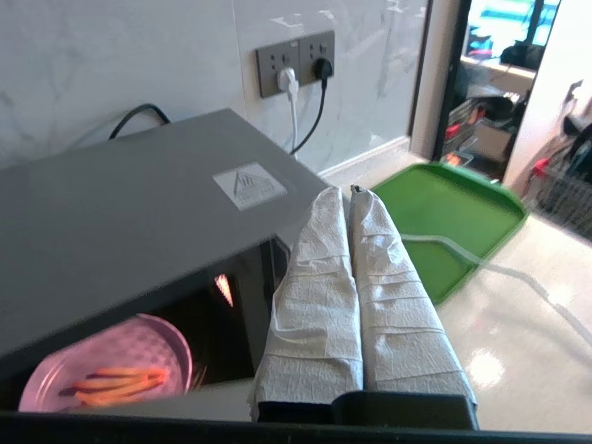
the green tray at (452, 215) camera depth (cm)	88
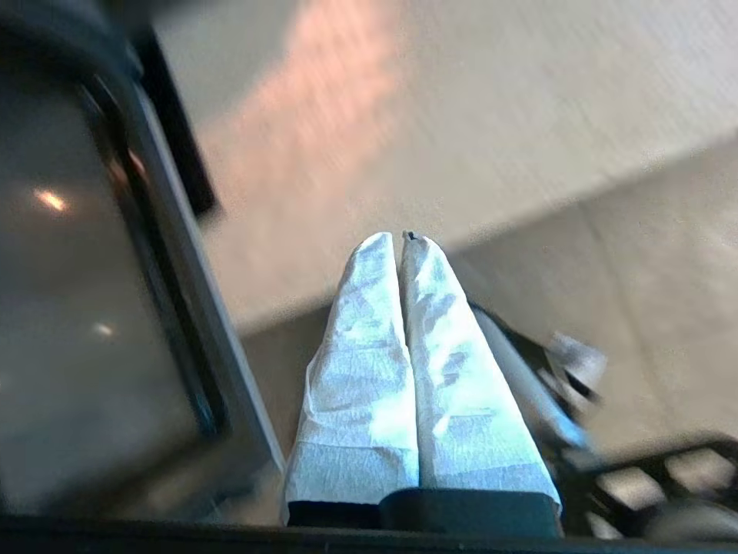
pixel (356, 148) camera depth (cm)	40
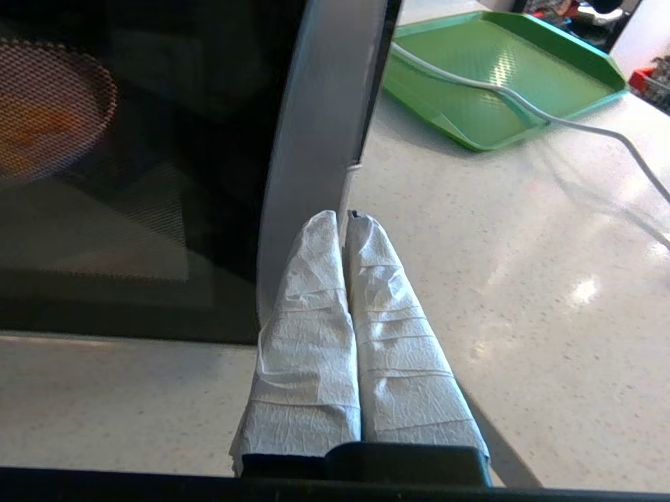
the green tray at (499, 73) camera depth (cm)	73
